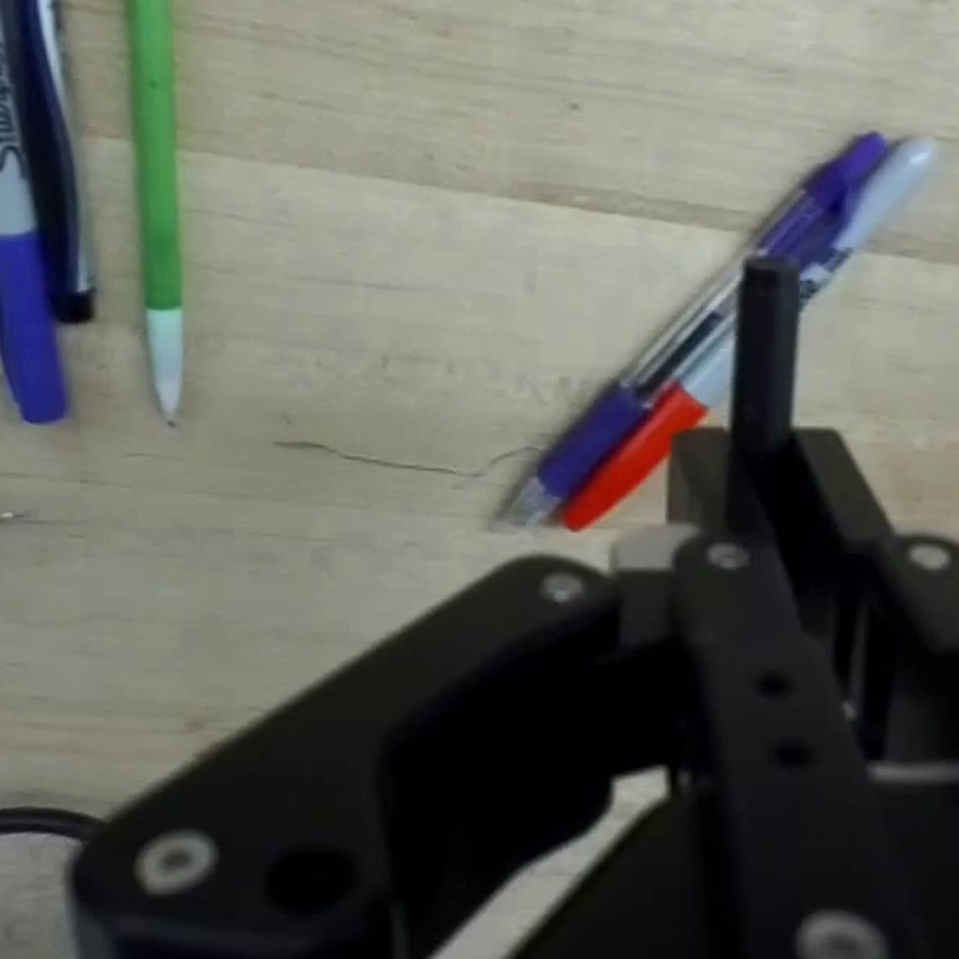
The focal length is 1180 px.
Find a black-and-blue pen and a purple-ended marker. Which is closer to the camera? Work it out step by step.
Black-and-blue pen: pixel (32, 31), depth ≈ 24.5 cm
Purple-ended marker: pixel (810, 208), depth ≈ 29.1 cm
Compare the depths: 24.5 < 29.1
Closer: black-and-blue pen
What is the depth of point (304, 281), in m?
0.29
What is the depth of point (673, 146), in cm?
28.6
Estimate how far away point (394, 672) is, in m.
0.11
